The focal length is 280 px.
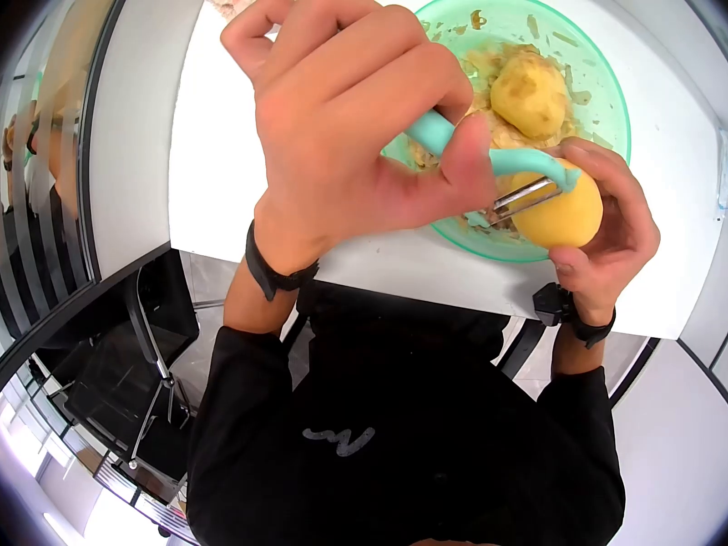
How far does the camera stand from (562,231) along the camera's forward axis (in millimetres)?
112

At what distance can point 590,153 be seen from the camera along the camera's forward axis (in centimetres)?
10.0

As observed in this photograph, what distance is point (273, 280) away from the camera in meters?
0.20

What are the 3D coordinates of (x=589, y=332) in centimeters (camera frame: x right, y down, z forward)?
(21.3, 5.8, 19.6)

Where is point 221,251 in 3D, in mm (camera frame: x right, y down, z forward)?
(-176, -26, 313)

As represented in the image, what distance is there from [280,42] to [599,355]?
16.84 inches

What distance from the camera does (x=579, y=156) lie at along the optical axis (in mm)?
103

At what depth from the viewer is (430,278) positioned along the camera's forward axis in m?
0.30

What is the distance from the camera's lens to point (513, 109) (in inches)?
6.63

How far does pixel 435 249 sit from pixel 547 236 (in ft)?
0.54

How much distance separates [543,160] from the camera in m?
0.09

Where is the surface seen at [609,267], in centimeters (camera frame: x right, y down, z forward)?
(15.6, -0.3, 12.6)

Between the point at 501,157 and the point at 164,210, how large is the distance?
1.212 feet

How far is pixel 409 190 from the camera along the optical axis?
0.364 ft

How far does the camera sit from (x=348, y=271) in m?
0.31
